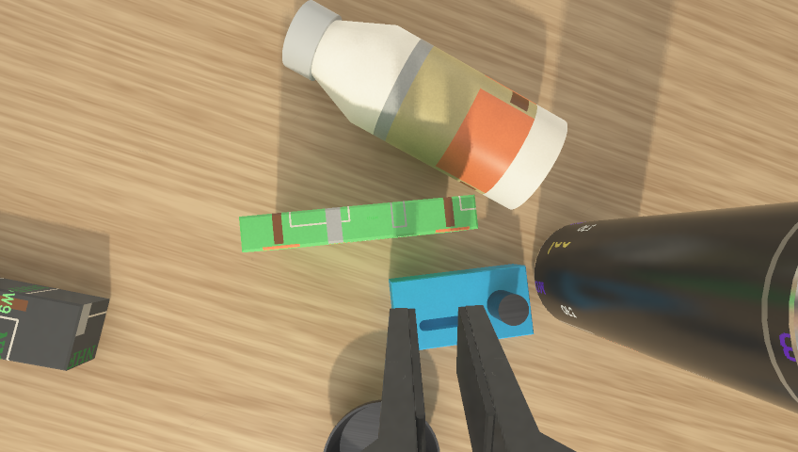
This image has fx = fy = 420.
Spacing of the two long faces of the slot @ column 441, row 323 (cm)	0.5
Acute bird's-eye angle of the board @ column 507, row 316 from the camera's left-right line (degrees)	6
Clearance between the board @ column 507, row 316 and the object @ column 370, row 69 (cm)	2.7
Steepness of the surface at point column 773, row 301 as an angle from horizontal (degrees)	90
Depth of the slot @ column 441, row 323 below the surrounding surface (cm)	0.6
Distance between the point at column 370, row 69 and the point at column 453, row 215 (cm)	6.8
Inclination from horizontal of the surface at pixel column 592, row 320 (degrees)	90
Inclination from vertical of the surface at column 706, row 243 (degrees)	0
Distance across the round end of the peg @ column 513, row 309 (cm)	1.3
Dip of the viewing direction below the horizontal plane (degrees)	84
